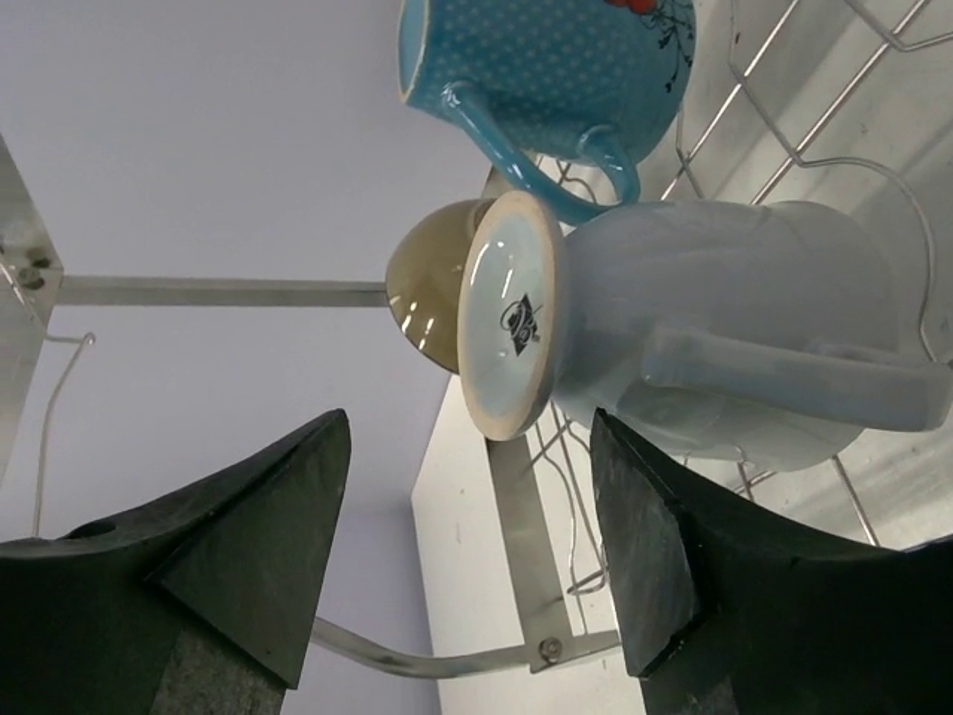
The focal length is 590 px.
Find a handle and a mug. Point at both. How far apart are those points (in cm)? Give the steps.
Handle: at (465, 100), depth: about 22.0 cm
Mug: at (574, 81), depth: about 21.9 cm
Gap across the image: about 4.1 cm
Depth gap = 22.0 - 21.9 = 0.1 cm
Distance = sqrt(gap across the image^2 + depth gap^2) = sqrt(4.1^2 + 0.1^2) = 4.1 cm
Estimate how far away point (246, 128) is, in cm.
46.0
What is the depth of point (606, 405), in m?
0.14
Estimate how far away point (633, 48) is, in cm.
21.8
